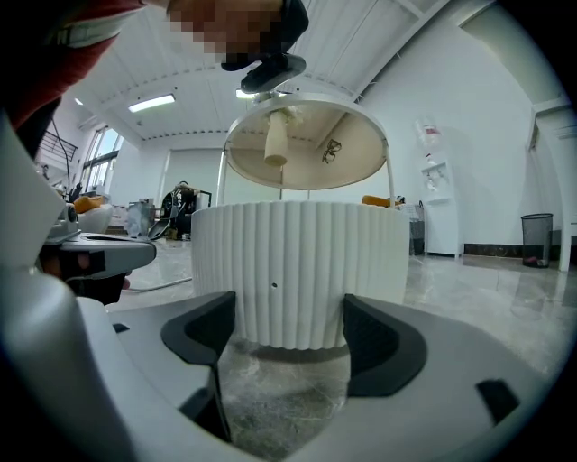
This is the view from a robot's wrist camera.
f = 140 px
In the real scene, point column 188, row 292 and point column 373, row 113 are separated by 302.4 cm, point to point.
Measured from the camera, point column 322, row 169 is 58.5 cm away.
Between point column 218, row 124 and point column 343, row 142, the greater distance from the camera belongs to point column 218, row 124.
In this photo, of point column 319, row 254 and point column 188, row 292, the one closer to the camera is point column 319, row 254.
Looking through the camera, point column 373, row 113 is about 164.2 cm away.
